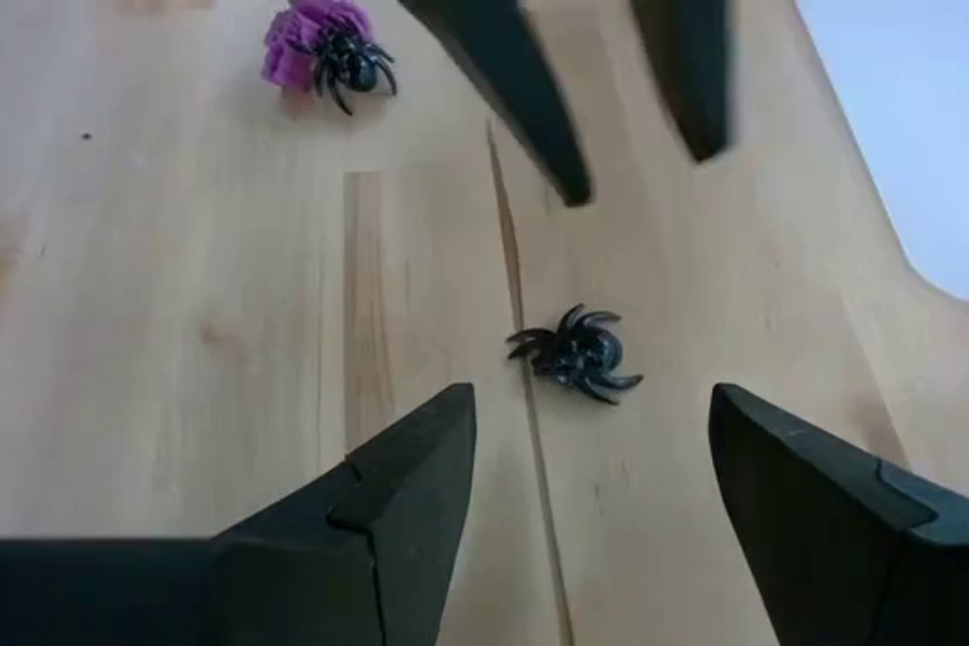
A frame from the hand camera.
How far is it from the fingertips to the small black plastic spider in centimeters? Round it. About 4 centimetres
